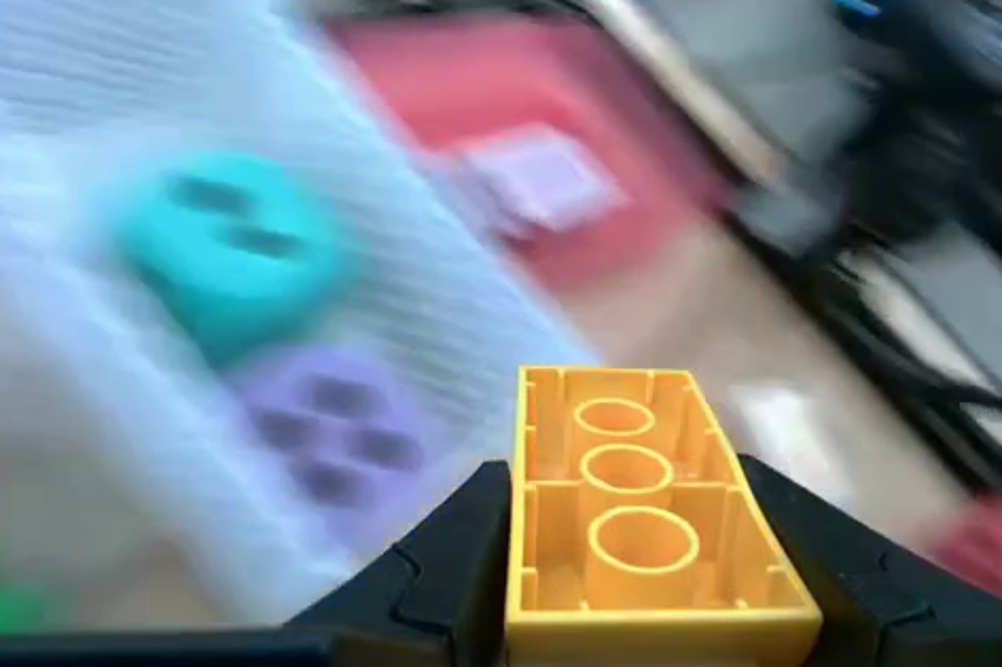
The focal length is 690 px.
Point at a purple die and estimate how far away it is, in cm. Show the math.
Pixel: (337, 420)
Endpoints: (288, 467), (399, 385)
Apparent span = sqrt((399 - 288)^2 + (467 - 385)^2) = 138 px
Real span: about 5.5 cm
Distance from the camera = focal length * real span / apparent span = 690 * 5.5 / 138 = 27.5 cm
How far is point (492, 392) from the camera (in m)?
0.34
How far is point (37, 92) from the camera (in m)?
0.32
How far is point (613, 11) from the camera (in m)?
0.72
